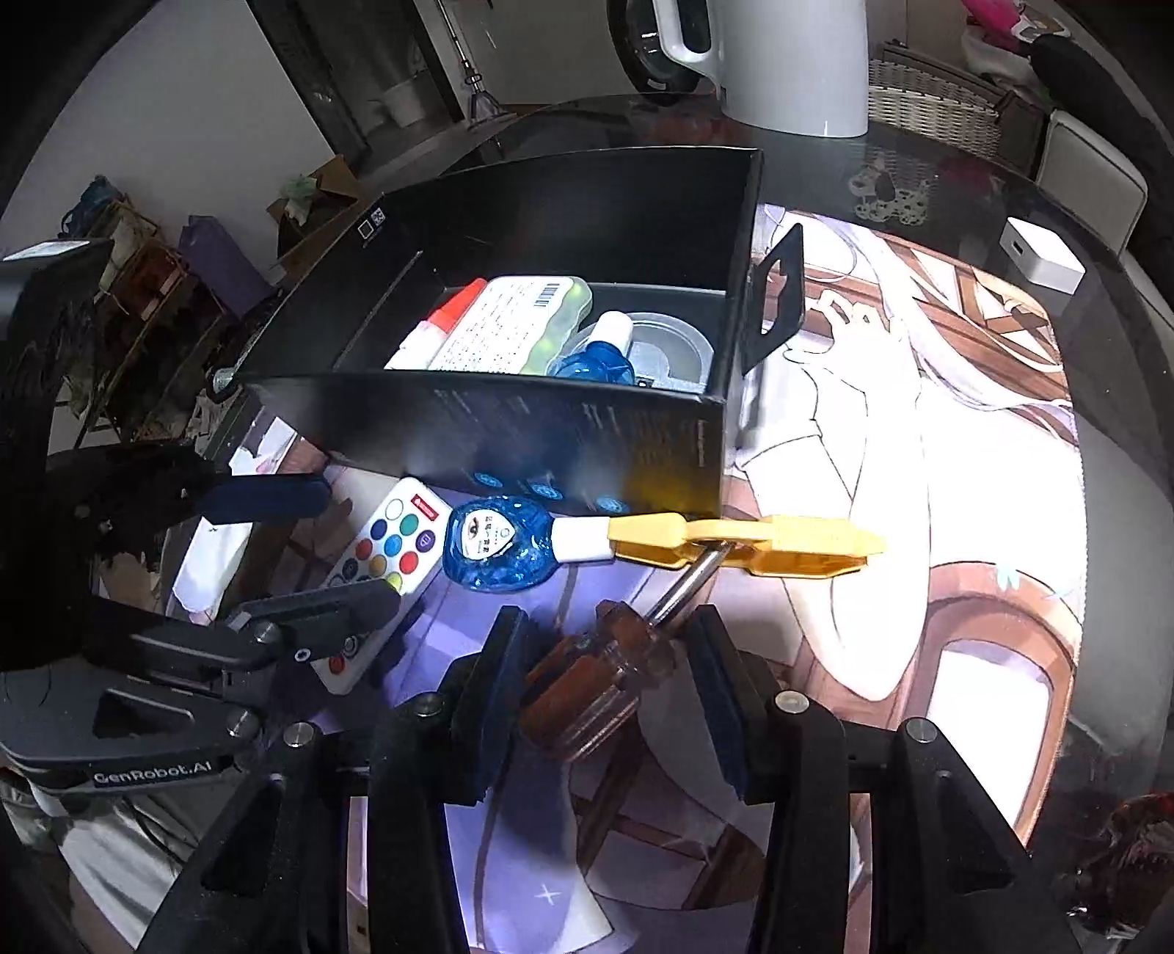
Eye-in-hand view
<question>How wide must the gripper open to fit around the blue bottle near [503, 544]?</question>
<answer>28 millimeters</answer>
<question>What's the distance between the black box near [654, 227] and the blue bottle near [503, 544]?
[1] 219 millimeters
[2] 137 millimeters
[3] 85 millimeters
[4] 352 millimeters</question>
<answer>[2]</answer>
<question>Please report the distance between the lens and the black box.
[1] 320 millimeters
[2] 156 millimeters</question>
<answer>[2]</answer>
